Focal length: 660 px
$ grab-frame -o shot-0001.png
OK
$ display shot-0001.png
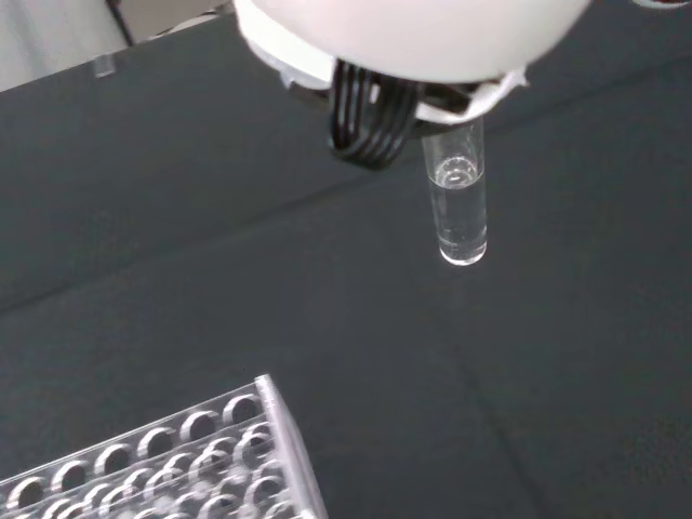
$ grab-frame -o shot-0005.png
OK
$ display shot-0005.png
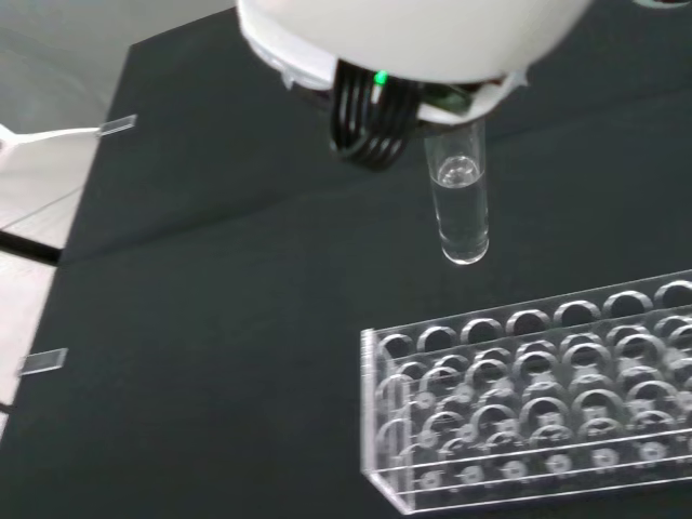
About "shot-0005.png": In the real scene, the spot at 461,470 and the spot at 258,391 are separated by 15 cm, point to point.
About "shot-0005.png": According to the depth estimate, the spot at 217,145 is 64 cm from the camera.
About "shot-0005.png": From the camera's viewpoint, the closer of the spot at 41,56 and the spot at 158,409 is the spot at 158,409.
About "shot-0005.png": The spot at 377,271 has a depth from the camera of 48 cm.
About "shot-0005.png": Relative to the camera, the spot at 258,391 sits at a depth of 46 cm.
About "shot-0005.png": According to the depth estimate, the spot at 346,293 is 48 cm from the camera.
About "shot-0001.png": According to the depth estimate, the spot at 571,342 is 43 cm from the camera.
